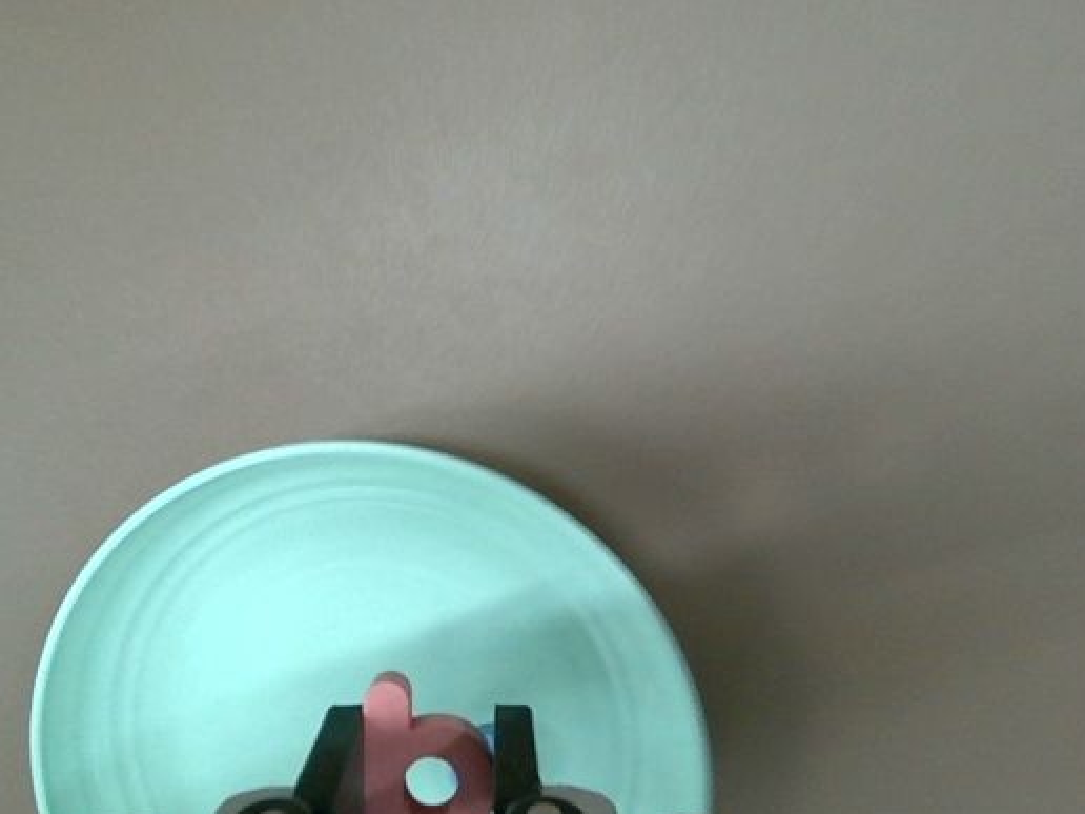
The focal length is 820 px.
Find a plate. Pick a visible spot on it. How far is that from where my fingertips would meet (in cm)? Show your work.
Where the fingertips would meet: pixel (426, 752), depth ≈ 16.4 cm
Plate: pixel (299, 571), depth ≈ 24.7 cm
Ahead = object depth - fingertip depth = 24.7 - 16.4 = 8.3 cm
Right of the fingertips ≈ -4.4 cm
Down from the fingertips ≈ -2.4 cm
Total distance = √(ahead² + right² + down²) = √(8.3² + (-4.4)² + (-2.4)²) = 9.7 cm
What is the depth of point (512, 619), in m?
0.242
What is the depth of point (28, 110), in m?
0.244
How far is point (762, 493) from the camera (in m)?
0.236
